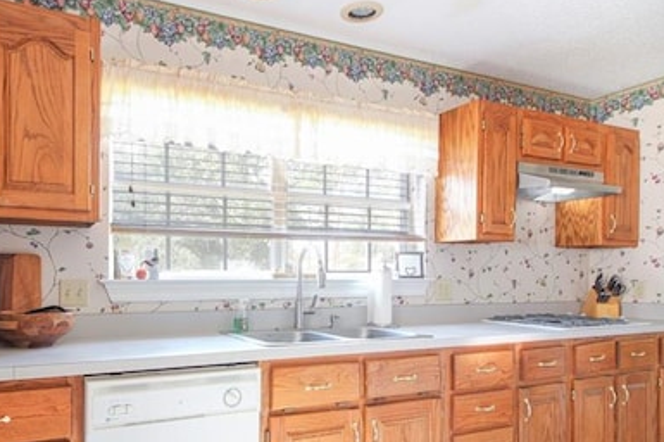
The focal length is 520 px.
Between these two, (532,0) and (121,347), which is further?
(532,0)

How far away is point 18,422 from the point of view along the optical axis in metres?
1.41

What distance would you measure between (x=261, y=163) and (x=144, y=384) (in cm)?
140

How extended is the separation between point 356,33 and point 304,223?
1024mm

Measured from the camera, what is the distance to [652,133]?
3785 millimetres

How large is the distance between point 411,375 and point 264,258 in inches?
37.3

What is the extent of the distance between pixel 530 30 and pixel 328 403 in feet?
7.03

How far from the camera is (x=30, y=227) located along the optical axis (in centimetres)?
201

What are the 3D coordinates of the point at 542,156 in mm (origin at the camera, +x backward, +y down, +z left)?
(-3273, -361, -1196)

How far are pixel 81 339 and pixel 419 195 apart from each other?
2086 millimetres

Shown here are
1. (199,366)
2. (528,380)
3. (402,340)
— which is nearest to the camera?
(199,366)

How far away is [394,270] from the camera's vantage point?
3121 mm

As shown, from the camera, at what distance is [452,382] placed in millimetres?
2425

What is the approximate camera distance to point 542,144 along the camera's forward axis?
3.27 m

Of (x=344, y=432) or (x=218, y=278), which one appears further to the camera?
(x=218, y=278)

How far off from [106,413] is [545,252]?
313cm

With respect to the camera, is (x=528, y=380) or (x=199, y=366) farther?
(x=528, y=380)

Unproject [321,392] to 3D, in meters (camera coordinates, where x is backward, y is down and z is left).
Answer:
(-2.03, 0.69, 0.05)

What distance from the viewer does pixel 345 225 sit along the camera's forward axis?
118 inches

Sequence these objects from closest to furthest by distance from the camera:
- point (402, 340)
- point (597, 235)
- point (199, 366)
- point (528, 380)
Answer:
point (199, 366), point (402, 340), point (528, 380), point (597, 235)

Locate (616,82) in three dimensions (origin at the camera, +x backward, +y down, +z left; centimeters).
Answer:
(-377, -88, -181)

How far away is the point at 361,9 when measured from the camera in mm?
2578

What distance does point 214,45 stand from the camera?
2.55 meters
